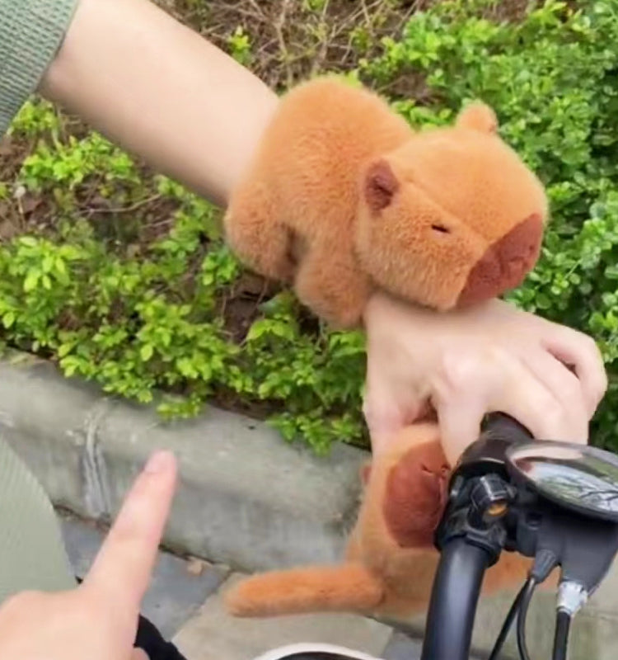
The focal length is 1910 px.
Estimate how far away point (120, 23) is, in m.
1.04
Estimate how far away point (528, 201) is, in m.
0.97
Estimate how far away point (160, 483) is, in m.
0.83
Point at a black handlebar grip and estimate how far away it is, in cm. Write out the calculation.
Pixel: (503, 427)
Endpoints: (482, 423), (531, 434)
Size in pixels = √((531 - 482)² + (434 - 423)²) = 50 px
Physical size ≈ 2.5 cm
Depth = focal length · physical size / size in pixels = 1910 · 2.5 / 50 = 95.5 cm
